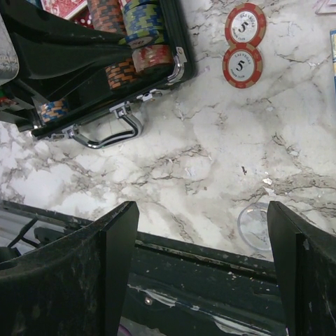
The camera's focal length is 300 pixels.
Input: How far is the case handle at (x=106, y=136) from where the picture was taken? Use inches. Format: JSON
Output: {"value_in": 16.6}
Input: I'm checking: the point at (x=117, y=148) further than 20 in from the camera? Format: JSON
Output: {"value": false}
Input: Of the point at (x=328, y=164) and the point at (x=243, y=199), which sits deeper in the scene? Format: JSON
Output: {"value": "point at (x=243, y=199)"}
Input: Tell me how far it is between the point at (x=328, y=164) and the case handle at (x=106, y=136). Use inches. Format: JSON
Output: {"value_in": 11.2}
